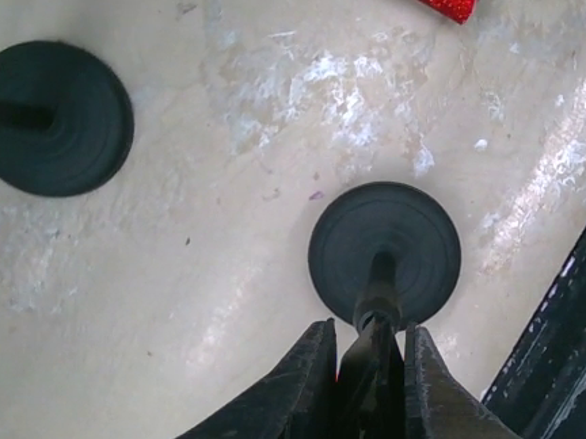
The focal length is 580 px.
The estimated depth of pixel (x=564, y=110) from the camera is 43 centimetres.
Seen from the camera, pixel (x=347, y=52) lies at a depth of 44 centimetres.
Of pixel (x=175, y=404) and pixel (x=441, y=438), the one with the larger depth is pixel (x=175, y=404).
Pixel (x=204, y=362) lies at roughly 47 centimetres from the camera.
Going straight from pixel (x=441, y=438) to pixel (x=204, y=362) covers 41 centimetres.
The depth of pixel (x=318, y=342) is 12 centimetres.
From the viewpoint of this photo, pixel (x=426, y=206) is 40 centimetres away.
